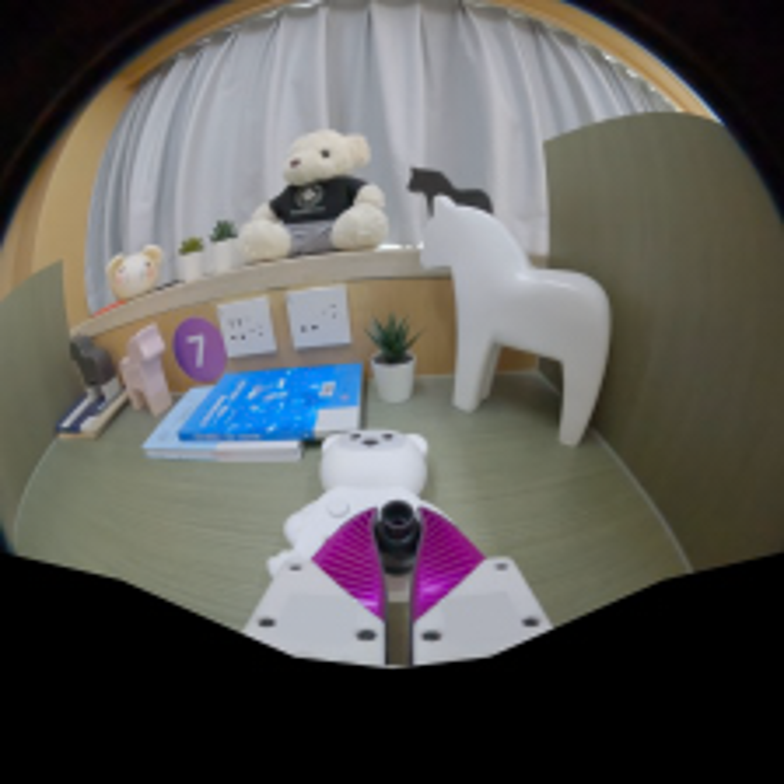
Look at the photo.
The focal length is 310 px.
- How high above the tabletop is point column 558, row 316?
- 5.6 inches
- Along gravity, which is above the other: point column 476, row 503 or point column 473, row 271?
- point column 473, row 271
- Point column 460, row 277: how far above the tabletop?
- 6.6 inches
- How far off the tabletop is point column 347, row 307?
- 4.6 inches
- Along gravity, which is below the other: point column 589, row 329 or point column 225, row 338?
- point column 225, row 338
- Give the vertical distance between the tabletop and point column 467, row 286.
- 6.2 inches
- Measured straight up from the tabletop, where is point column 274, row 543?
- 0.0 inches
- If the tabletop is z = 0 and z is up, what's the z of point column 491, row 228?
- 8.9 inches
